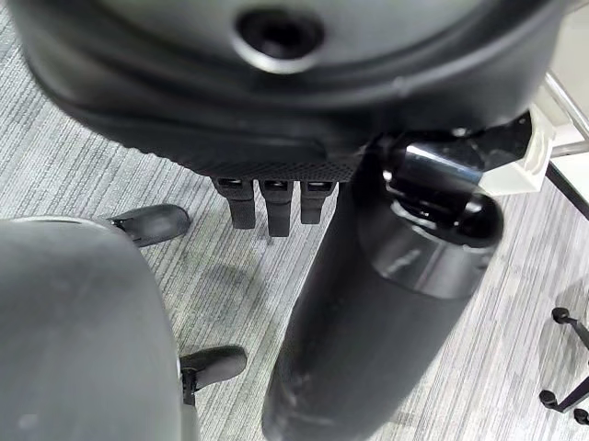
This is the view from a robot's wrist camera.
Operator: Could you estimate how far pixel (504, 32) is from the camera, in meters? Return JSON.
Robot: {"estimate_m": 0.04}
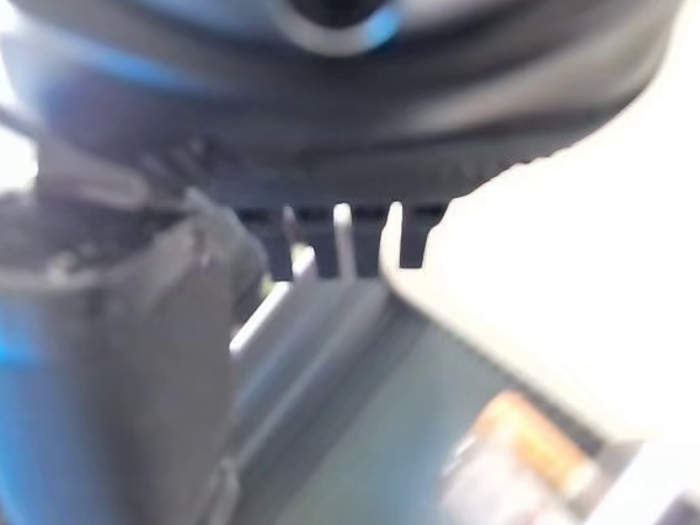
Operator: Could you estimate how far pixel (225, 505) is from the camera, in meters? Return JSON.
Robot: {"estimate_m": 0.10}
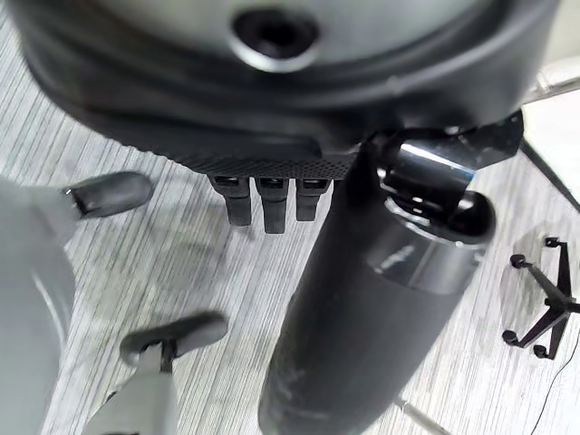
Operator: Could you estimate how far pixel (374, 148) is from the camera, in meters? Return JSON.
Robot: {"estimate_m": 0.06}
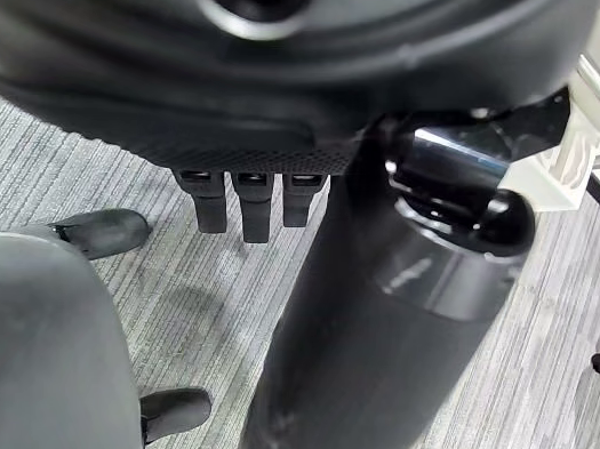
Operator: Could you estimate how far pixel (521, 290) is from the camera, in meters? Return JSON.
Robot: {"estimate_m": 0.80}
